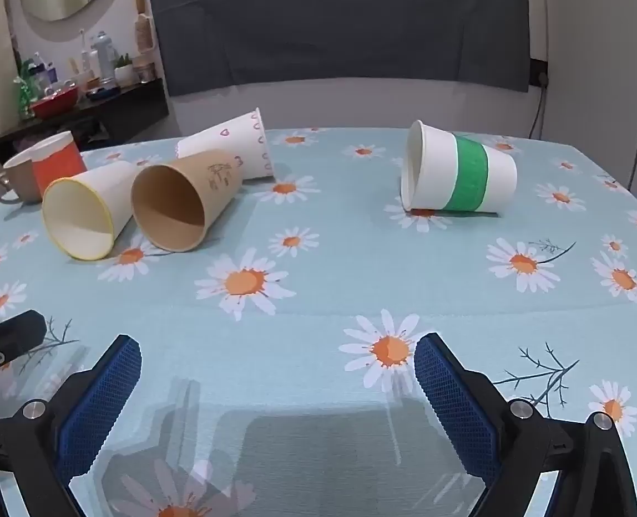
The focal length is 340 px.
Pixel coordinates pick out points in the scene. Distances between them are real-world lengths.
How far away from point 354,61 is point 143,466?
3.266 feet

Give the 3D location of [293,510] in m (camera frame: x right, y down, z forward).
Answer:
(-0.006, 0.100, 0.108)

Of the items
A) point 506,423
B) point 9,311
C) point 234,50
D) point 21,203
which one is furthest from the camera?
point 234,50

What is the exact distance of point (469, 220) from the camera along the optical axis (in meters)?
0.27

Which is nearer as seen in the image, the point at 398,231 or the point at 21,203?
the point at 398,231

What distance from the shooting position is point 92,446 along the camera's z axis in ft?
0.21

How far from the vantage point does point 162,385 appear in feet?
0.51

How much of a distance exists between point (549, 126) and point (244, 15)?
98.7 cm

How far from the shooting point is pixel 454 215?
10.99 inches

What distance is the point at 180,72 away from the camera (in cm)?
90.4

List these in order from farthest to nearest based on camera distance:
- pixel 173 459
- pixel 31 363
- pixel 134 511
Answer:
pixel 31 363 → pixel 173 459 → pixel 134 511

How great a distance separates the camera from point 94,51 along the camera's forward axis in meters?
0.81

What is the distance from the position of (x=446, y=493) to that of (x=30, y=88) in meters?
1.50

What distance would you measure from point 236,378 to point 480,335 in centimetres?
13.5

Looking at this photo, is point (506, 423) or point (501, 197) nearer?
point (506, 423)

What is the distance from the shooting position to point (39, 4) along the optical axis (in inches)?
26.49

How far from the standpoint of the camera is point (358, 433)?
5.38 inches

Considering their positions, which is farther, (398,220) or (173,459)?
(398,220)

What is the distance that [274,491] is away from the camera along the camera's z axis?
11.5 centimetres

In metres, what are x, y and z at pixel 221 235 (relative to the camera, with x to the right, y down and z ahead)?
(-0.077, -0.018, 0.264)

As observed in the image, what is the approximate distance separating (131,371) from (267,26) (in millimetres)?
993

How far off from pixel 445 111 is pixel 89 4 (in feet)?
4.10

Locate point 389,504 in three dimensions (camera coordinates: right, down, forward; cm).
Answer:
(3.2, 9.8, 10.9)
